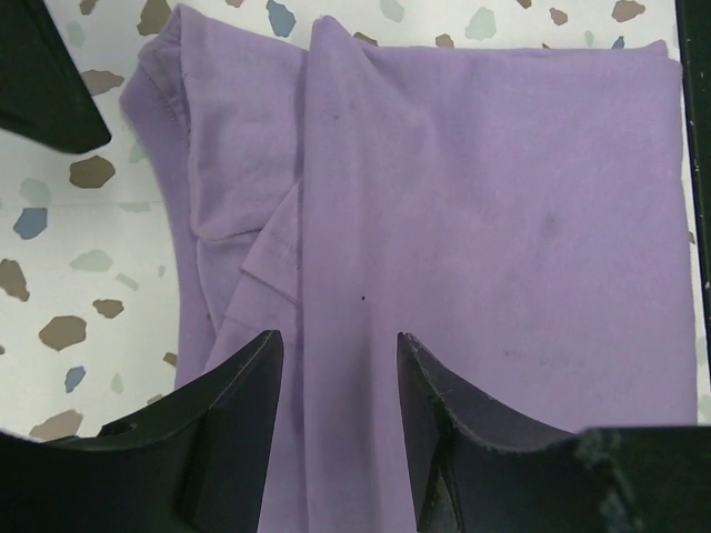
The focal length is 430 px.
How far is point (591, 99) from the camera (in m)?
0.20
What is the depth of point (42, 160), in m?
0.19
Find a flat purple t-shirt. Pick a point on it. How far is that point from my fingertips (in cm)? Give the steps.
Where the fingertips would meet: at (338, 341), depth ≈ 14.8 cm
Flat purple t-shirt: at (500, 222), depth ≈ 19.3 cm
Ahead = object depth - fingertip depth = 19.3 - 14.8 = 4.5 cm
Right of the fingertips ≈ 7.0 cm
Down from the fingertips ≈ -4.6 cm
Total distance = √(ahead² + right² + down²) = √(4.5² + 7.0² + (-4.6)²) = 9.5 cm
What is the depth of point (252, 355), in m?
0.12
